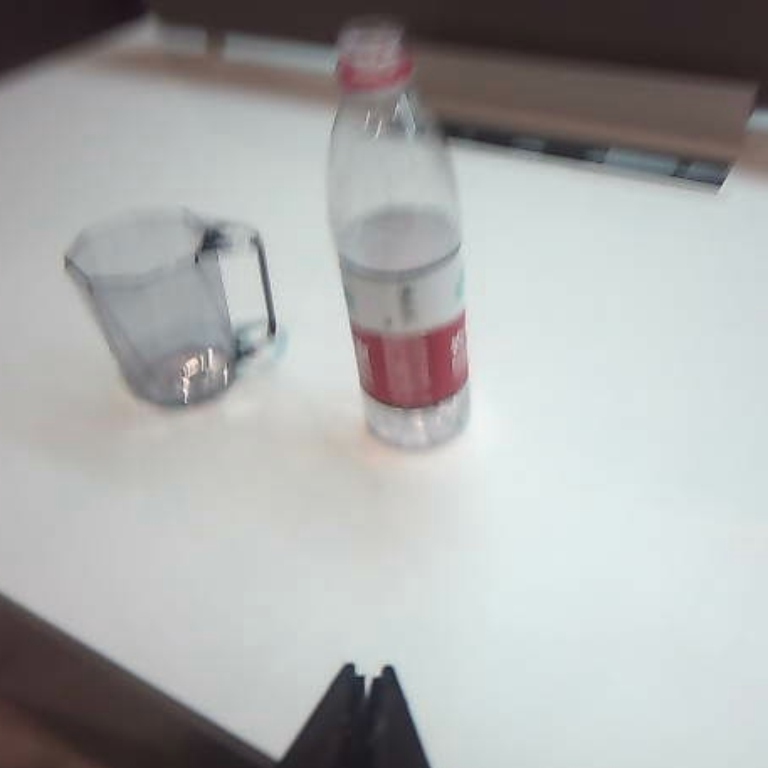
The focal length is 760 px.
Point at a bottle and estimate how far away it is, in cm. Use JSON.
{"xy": [392, 200], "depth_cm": 33.7}
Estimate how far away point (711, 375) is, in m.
0.481
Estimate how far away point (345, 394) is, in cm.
48.9
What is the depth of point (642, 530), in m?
0.397
